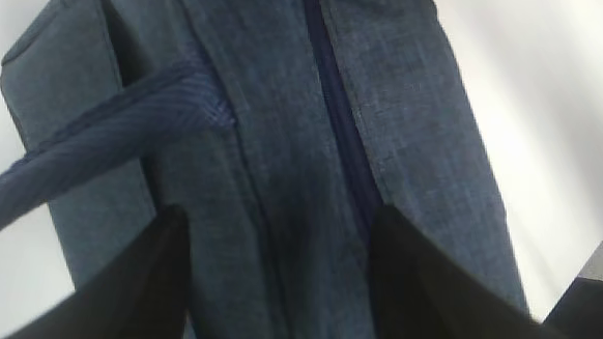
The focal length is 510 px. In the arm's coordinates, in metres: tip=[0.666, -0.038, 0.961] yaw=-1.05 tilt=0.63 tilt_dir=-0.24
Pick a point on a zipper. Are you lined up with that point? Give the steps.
Zipper: at (367, 199)
Spot straight below the gripper: (282, 241)
Error right in the picture ≈ 0.016 m
Error up in the picture ≈ 0.010 m
Picture right, in the arm's axes = (cos(yaw), sin(yaw)) = (cos(-1.05), sin(-1.05)) = (0.498, -0.867)
Picture up, in the arm's axes = (-sin(yaw), cos(yaw)) = (0.867, 0.498)
Move = error right × picture right + error up × picture up = 0.016 × (0.498, -0.867) + 0.010 × (0.867, 0.498) = (0.017, -0.009) m
New position = tip + move = (0.666, -0.038) + (0.017, -0.009) = (0.683, -0.047) m
Length of the move = √(0.017² + (-0.009)²) = 0.019 m
Lined up (within 0.02 m)? 0.019 < 0.02, so yes
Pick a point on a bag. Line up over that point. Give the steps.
Bag: at (279, 80)
Spot straight below the gripper: (282, 241)
Error right in the picture ≈ -0.005 m
Error up in the picture ≈ 0.037 m
Picture right, in the arm's axes = (cos(yaw), sin(yaw)) = (cos(-1.05), sin(-1.05)) = (0.498, -0.867)
Picture up, in the arm's axes = (-sin(yaw), cos(yaw)) = (0.867, 0.498)
Move = error right × picture right + error up × picture up = -0.005 × (0.498, -0.867) + 0.037 × (0.867, 0.498) = (0.030, 0.023) m
New position = tip + move = (0.666, -0.038) + (0.030, 0.023) = (0.696, -0.015) m
Length of the move = √(0.030² + 0.023²) = 0.038 m
Lined up to begin with (within 0.02 m)? 0.038 ≥ 0.02, so no
